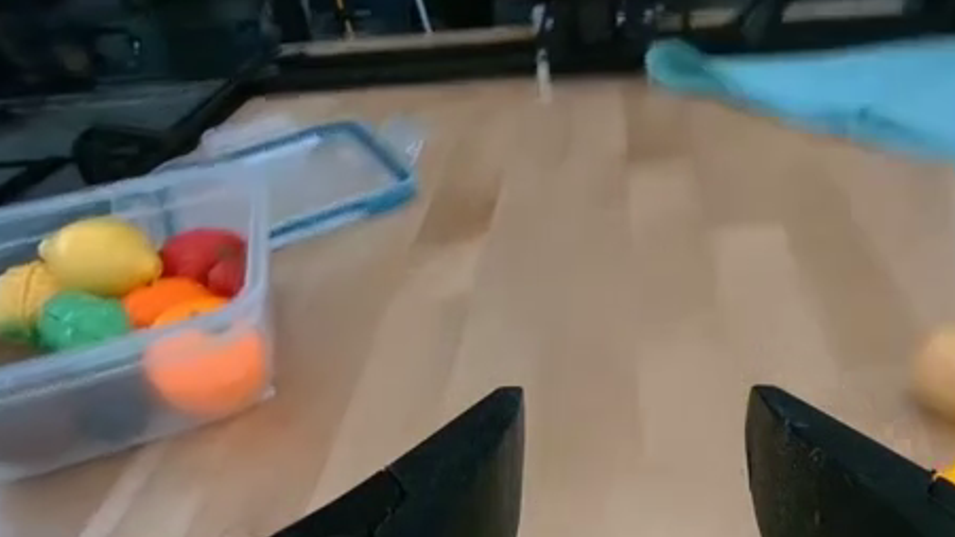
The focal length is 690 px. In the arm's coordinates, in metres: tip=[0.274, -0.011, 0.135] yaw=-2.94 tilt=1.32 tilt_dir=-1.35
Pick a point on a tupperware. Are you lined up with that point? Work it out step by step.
Tupperware: at (94, 317)
Spot straight below the gripper: below the image
Error right in the image: about -0.236 m
Error up in the image: about 0.170 m
Image right, in the arm's axes = (cos(yaw), sin(yaw)) = (cos(-2.94), sin(-2.94)) = (-0.980, -0.200)
Image up, in the arm's axes = (-sin(yaw), cos(yaw)) = (0.200, -0.980)
Move = error right * image right + error up * image up = -0.236 * (-0.980, -0.200) + 0.170 * (0.200, -0.980) = (0.265, -0.119) m
Target = tip + move = (0.274, -0.011) + (0.265, -0.119) = (0.539, -0.130) m
Distance to move = sqrt(0.265^2 + (-0.119)^2) = 0.290 m
Lined up (within 0.02 m)? 0.290 >= 0.02, so no
